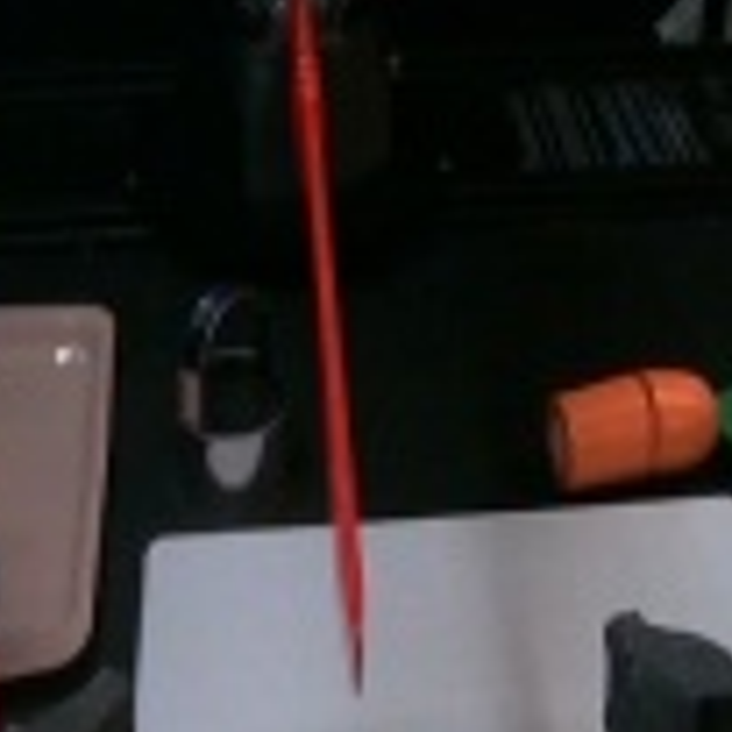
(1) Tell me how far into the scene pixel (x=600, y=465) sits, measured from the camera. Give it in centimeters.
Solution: 54.0
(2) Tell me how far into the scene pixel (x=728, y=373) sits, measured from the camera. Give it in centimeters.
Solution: 62.0
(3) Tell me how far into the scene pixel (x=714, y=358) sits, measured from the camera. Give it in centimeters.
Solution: 62.9
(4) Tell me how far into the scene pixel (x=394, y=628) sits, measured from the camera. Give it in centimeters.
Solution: 47.9
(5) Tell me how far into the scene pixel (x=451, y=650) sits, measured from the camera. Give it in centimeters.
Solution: 47.0
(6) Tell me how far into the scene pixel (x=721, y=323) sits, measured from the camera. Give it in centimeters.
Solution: 65.2
